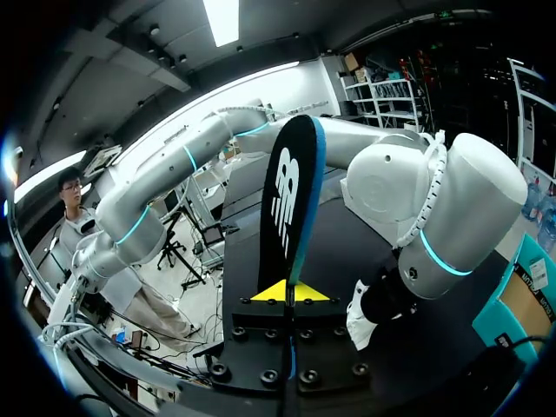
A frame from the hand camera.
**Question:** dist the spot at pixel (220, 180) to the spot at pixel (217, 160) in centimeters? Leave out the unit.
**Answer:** 59

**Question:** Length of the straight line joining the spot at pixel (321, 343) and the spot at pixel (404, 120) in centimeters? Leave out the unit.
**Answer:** 449

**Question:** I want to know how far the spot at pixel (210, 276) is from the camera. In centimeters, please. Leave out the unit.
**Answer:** 196

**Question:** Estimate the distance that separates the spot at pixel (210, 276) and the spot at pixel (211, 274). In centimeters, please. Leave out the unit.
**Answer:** 3

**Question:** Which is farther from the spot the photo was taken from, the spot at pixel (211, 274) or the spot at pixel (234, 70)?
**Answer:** spot at pixel (234, 70)

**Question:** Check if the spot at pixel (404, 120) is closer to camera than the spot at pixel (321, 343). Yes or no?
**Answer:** no

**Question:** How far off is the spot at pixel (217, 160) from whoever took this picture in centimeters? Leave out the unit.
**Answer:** 417

